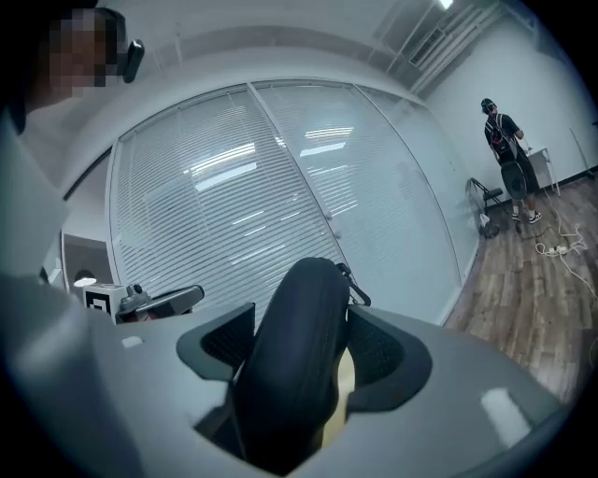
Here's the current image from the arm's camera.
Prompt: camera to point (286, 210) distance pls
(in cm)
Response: 66.6 centimeters.

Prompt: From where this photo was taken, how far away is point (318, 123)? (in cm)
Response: 81.6 centimeters.

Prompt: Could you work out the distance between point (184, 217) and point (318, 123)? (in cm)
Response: 99.7 centimeters.

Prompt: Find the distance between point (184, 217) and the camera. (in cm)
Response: 56.4 centimeters.

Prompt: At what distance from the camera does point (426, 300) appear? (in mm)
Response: 755 millimeters.

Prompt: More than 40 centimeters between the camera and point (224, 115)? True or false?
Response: True.

